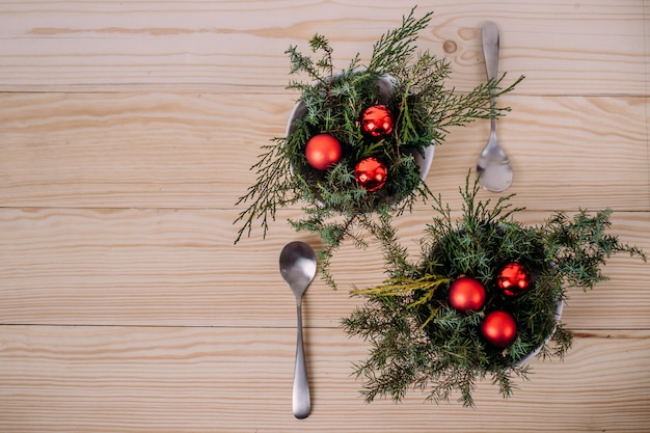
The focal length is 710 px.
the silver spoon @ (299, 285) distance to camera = 73.1 cm
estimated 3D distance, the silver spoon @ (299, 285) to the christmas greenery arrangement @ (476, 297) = 19.4 cm
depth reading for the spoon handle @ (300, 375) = 72.6 cm
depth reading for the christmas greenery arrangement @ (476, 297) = 61.6 cm
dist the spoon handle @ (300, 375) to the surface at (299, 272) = 10.5 cm
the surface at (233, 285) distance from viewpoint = 74.6 cm
